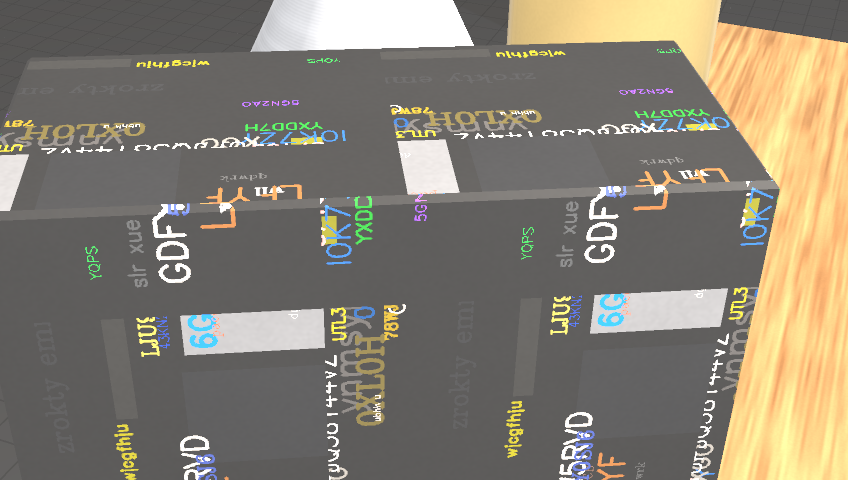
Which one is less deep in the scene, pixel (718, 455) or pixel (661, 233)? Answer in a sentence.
Of pixel (718, 455) and pixel (661, 233), the one in front from the camera's view is pixel (661, 233).
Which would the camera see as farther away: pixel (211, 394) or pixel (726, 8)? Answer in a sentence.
Depth comparison of pixel (211, 394) and pixel (726, 8): the farther is pixel (726, 8).
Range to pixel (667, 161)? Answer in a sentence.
From the lens, pixel (667, 161) is about 148 millimetres away.
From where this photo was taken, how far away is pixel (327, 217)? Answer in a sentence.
Seen from the camera, pixel (327, 217) lies at a depth of 139 millimetres.
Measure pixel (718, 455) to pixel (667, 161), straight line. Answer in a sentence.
Measured in 3D, the distance from pixel (718, 455) to pixel (667, 161) is 47 millimetres.
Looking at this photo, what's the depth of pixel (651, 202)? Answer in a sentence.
In this image, the depth of pixel (651, 202) is roughly 143 millimetres.
